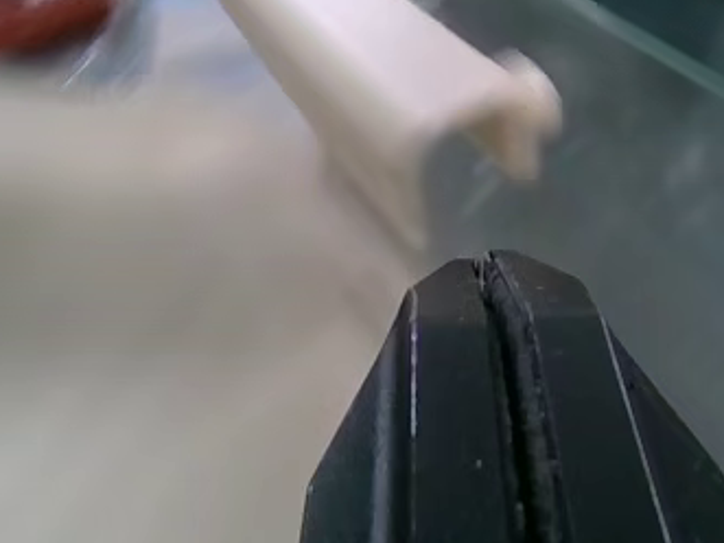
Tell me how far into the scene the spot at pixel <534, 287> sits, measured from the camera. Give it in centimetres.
8 cm
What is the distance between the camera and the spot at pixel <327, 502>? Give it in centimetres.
7 cm
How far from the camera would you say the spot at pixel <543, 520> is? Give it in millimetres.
60 mm
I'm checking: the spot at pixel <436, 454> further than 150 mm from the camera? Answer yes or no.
no
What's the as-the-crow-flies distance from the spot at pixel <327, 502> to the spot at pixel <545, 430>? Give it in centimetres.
2 cm
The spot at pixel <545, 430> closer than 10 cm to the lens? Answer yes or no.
yes
